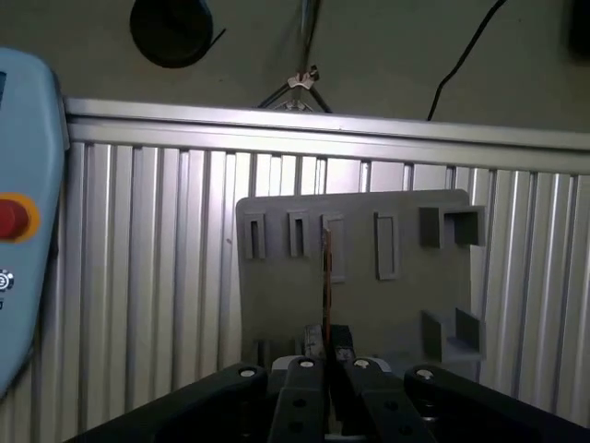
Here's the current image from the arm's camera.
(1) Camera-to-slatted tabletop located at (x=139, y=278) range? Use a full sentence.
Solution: The slatted tabletop located at (x=139, y=278) appears at a camera distance of 315 mm.
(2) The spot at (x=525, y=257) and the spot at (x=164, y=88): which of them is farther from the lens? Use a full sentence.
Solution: Between the spot at (x=525, y=257) and the spot at (x=164, y=88), the more distant from the lens is the spot at (x=164, y=88).
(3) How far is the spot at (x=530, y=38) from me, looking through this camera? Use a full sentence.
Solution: The camera sees the spot at (x=530, y=38) at a depth of 1167 mm.
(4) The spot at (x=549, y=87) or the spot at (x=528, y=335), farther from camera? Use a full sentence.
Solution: Given the spot at (x=549, y=87) and the spot at (x=528, y=335), the farther one from the lens is the spot at (x=549, y=87).
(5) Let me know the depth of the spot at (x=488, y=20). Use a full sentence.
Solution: The spot at (x=488, y=20) appears at a camera distance of 1134 mm.
